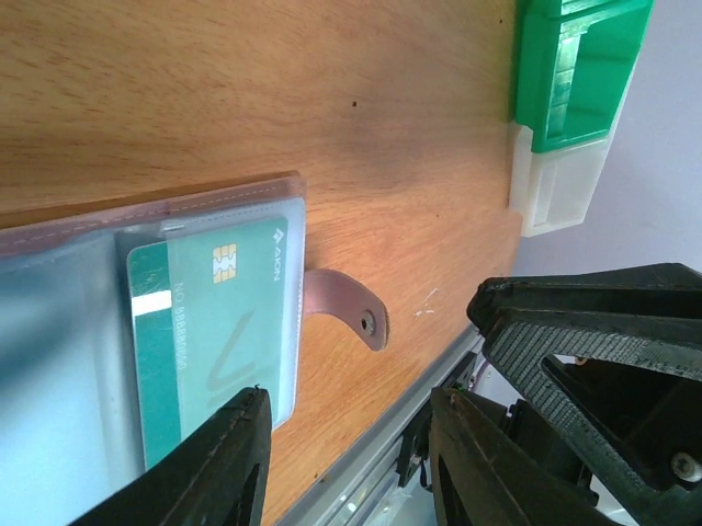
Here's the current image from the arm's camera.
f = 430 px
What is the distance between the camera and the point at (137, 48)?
approx. 10 centimeters

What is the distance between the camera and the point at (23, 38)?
approx. 8 centimeters

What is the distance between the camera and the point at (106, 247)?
approx. 10 centimeters

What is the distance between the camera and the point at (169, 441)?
approx. 13 centimeters

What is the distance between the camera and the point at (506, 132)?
approx. 39 centimeters

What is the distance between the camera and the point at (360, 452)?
approx. 33 centimeters

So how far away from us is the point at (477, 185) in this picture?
approx. 36 centimeters

